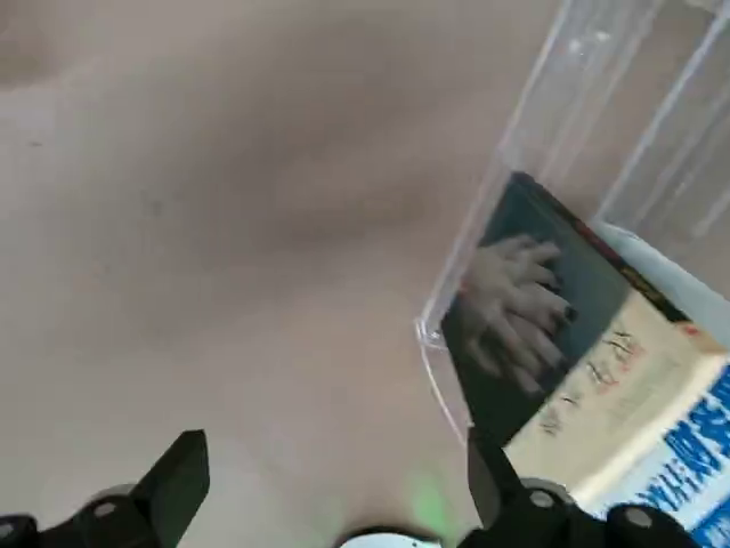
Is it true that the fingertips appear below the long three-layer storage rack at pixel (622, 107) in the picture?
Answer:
Yes.
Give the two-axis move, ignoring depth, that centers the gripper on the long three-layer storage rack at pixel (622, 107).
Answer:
Slide 19.7 centimeters to the right and 15.8 centimeters up.
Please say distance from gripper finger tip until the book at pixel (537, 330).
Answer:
18.8 centimeters in a straight line.
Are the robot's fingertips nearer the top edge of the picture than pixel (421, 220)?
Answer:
No.
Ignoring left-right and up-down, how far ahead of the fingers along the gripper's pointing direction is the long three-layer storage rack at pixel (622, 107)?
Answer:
Approx. 18.9 centimeters.
